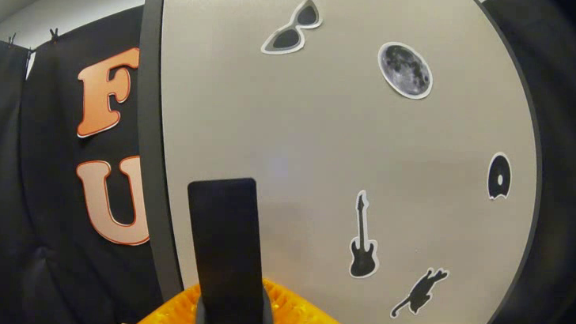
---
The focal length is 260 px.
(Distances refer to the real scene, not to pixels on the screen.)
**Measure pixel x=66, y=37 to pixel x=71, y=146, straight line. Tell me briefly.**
It comes to 60.9 cm.

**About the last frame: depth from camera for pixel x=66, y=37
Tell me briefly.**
I'd estimate 67.4 cm.

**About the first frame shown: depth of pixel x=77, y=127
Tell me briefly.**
66.0 cm or so.

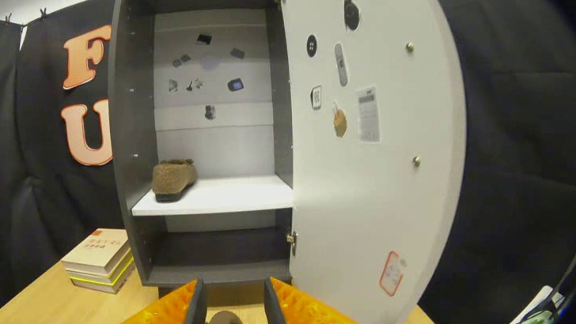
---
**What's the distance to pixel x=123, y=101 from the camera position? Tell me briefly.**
The depth is 41.6 cm.

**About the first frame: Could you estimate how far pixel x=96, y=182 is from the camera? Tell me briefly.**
Somewhere near 65.7 cm.

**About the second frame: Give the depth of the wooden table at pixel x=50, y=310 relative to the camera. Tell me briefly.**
I'd estimate 31.7 cm.

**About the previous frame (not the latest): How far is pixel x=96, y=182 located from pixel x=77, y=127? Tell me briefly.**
23.8 cm or so.

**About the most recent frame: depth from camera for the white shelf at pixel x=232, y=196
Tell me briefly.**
About 52.1 cm.

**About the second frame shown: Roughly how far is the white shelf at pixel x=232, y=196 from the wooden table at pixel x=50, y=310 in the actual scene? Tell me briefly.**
approx 59.6 cm

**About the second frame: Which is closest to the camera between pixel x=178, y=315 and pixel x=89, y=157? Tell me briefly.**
Looks like pixel x=178, y=315.

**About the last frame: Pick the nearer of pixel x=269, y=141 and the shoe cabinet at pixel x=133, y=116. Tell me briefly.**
The shoe cabinet at pixel x=133, y=116 is closer.

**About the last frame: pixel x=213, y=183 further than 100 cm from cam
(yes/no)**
no

